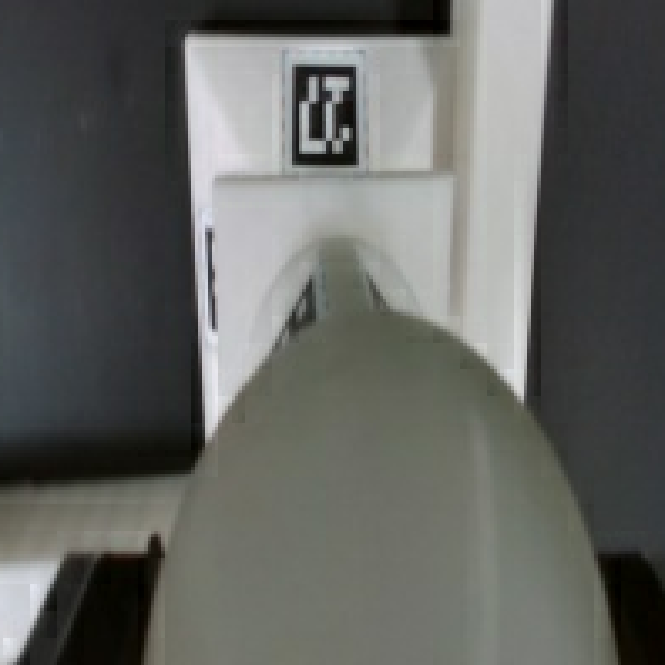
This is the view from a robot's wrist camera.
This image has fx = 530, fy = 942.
camera depth of pixel (146, 404) (inches) ... 7.7
pixel (52, 162) camera distance (inches) ... 7.0
camera range to pixel (471, 179) (inches) ... 6.2
viewer distance to pixel (562, 82) (inches) ... 7.2
range pixel (562, 82) to pixel (52, 162) (inches) ... 6.9
depth at pixel (233, 78) (inches) ... 6.4
